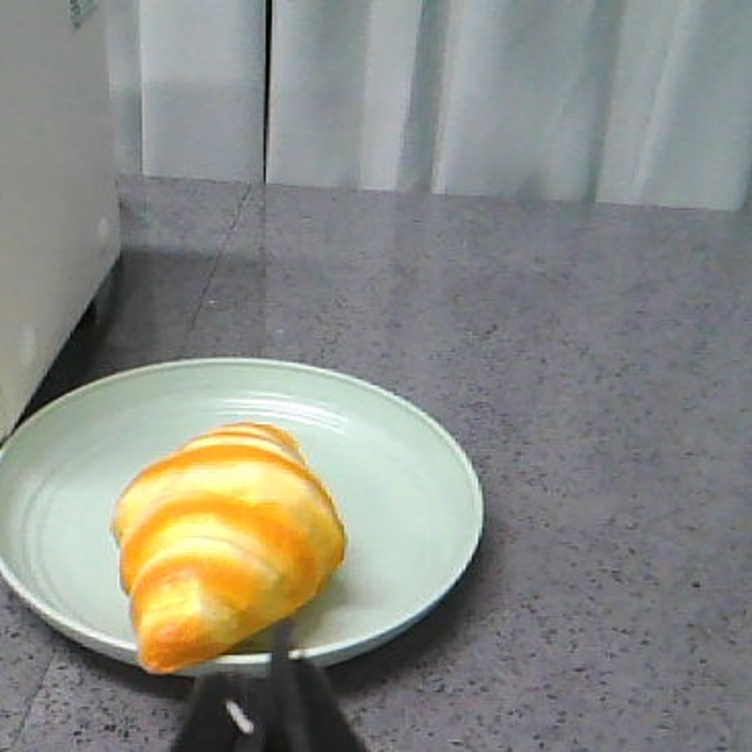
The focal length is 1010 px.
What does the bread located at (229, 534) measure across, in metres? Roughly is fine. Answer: I'd say 0.08 m.
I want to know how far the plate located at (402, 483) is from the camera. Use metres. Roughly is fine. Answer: 0.43 m.
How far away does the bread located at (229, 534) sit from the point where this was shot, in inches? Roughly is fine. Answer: Estimated at 13 in.
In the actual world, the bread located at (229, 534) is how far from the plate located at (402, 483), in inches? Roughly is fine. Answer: My estimate is 5 in.
